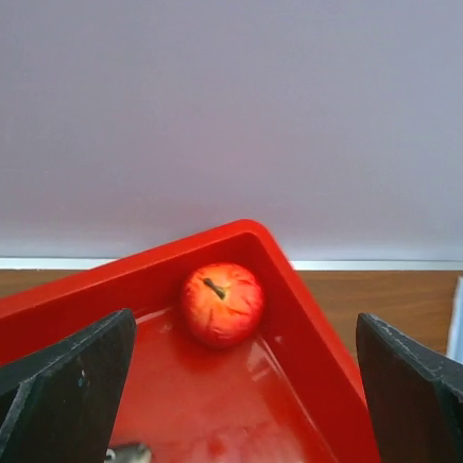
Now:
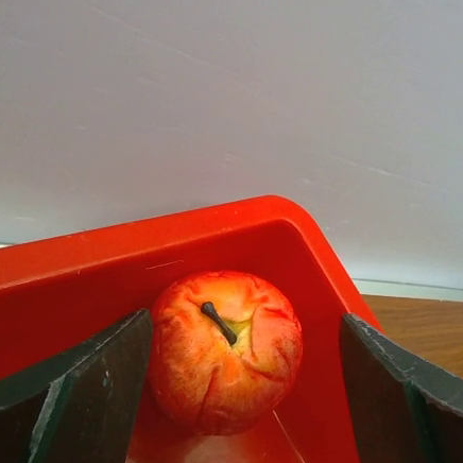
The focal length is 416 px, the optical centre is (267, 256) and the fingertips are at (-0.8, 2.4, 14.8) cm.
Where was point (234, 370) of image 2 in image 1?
[221, 310]
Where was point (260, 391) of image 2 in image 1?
[235, 320]
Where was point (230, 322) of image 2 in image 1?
[220, 287]
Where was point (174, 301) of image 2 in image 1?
[192, 279]
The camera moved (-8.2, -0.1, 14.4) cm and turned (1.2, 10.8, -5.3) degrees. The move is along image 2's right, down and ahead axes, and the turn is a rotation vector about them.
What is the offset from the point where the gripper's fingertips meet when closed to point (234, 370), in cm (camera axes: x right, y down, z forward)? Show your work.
In image 1: (221, 310)
Lens distortion: small
Without the rotation = (221, 310) rotated by (-1.2, -10.8, 5.3) degrees = (133, 313)
Parallax in x = 133 - 234 = -101 px
Pixels from centre = 133 - 267 = -134 px
Depth = (focal length * move right - pixels from centre * move ahead) / parallax = (416 * (-8.2) - (-134) * 14.4) / (-101) = (-3411.2 - (-1929.6)) / (-101) = -1481.6 / (-101) = 14.7 cm
Right of the camera = (x - centre x) * depth / focal length = (234 - 267) * 14.7 / 416 = -1.2 cm
Down from the camera = (y - centre y) * depth / focal length = (370 - 256) * 14.7 / 416 = 4.0 cm
Offset = (right, down, depth) - fingertips = (-1.2, 4.0, 14.7) - (-0.8, 2.4, 14.8) = (-0.4, 1.6, -0.1) cm
If I closed now, would that point be between the fingertips? yes
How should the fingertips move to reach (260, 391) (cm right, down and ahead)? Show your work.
In image 1: (235, 320)
Lens distortion: small
Without the rotation = (235, 320) rotated by (-1.2, -10.8, 5.3) degrees = (147, 324)
Parallax in x = 147 - 260 = -113 px
Pixels from centre = 147 - 267 = -120 px
Depth = (focal length * move right - pixels from centre * move ahead) / parallax = (416 * (-8.2) - (-120) * 14.4) / (-113) = (-3411.2 - (-1728)) / (-113) = -1683.2 / (-113) = 14.9 cm
Right of the camera = (x - centre x) * depth / focal length = (260 - 267) * 14.9 / 416 = -0.3 cm
Down from the camera = (y - centre y) * depth / focal length = (391 - 256) * 14.9 / 416 = 4.8 cm
Offset = (right, down, depth) - fingertips = (-0.3, 4.8, 14.9) - (-0.8, 2.4, 14.8) = (0.5, 2.4, 0.1) cm
If I closed now, would that point be between the fingertips? maybe
